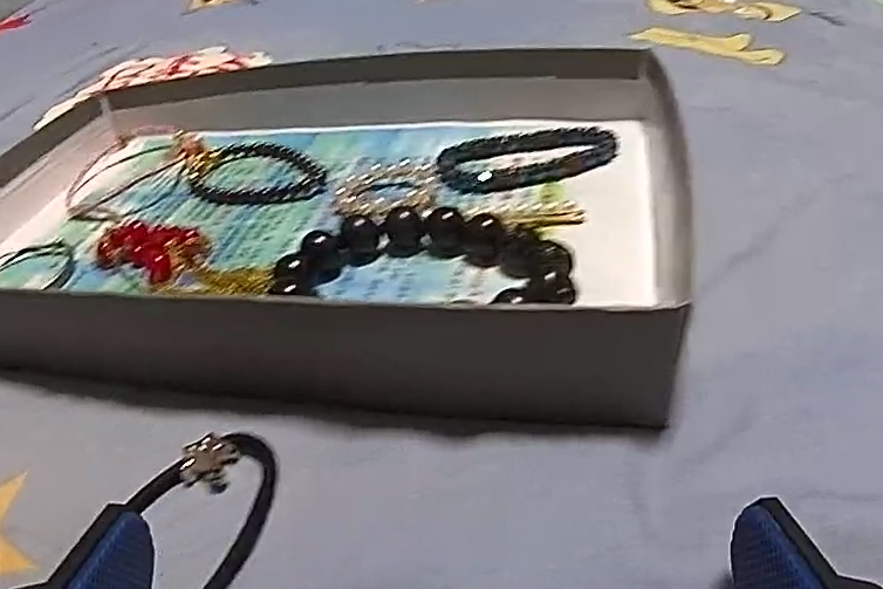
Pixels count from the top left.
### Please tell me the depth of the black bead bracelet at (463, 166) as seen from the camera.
290 mm.

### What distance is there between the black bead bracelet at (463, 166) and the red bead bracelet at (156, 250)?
126 mm.

